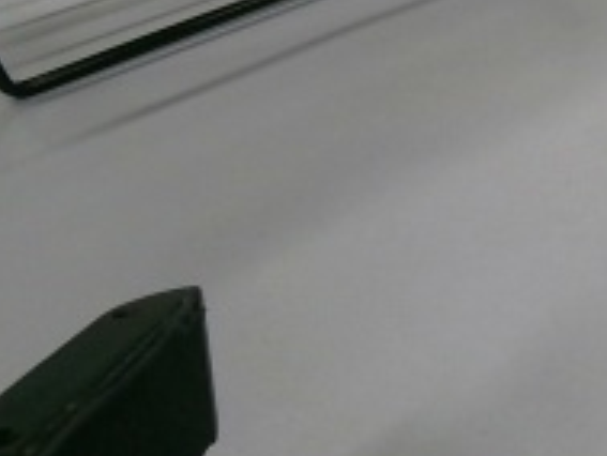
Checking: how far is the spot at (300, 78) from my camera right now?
Roughly 0.216 m
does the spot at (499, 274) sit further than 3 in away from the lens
Yes
